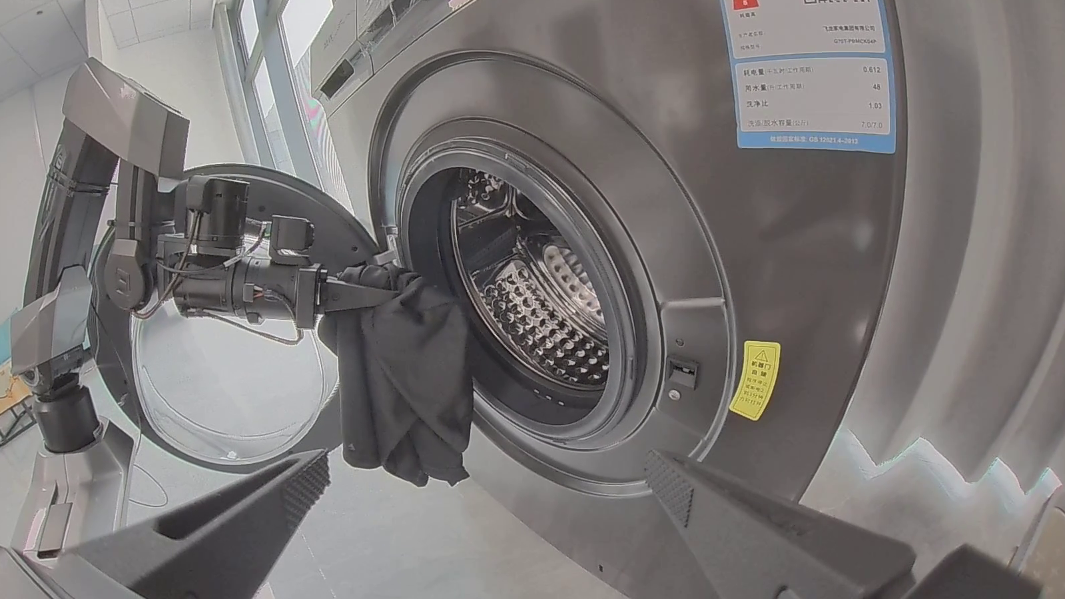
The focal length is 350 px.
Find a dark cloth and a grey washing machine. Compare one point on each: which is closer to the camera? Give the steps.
Dark cloth: pixel (403, 349), depth ≈ 31.5 cm
Grey washing machine: pixel (541, 132), depth ≈ 20.8 cm
Comparison: 20.8 < 31.5
Closer: grey washing machine
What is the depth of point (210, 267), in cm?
24.7
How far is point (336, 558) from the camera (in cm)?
51.6
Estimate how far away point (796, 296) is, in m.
0.13
